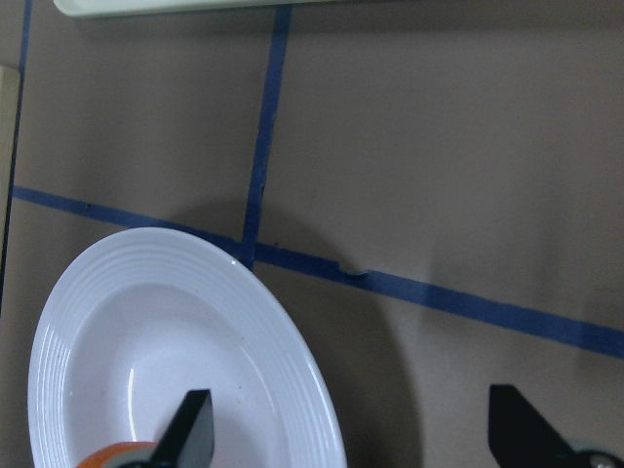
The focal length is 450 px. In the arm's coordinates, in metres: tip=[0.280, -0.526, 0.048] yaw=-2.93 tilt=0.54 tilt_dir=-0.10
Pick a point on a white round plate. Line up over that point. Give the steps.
White round plate: pixel (154, 316)
Spot straight below the gripper: (393, 371)
Error right in the image ~ -0.134 m
Error up in the image ~ 0.021 m
Image right, in the arm's axes = (cos(yaw), sin(yaw)) = (cos(-2.93), sin(-2.93)) = (-0.978, -0.210)
Image up, in the arm's axes = (-sin(yaw), cos(yaw)) = (0.210, -0.978)
Move = error right * image right + error up * image up = -0.134 * (-0.978, -0.210) + 0.021 * (0.210, -0.978) = (0.135, 0.008) m
Goal = tip + move = (0.280, -0.526) + (0.135, 0.008) = (0.415, -0.518) m
Length of the move = sqrt(0.135**2 + 0.008**2) = 0.135 m
Already lined up (within 0.02 m)? 0.135 >= 0.02, so no
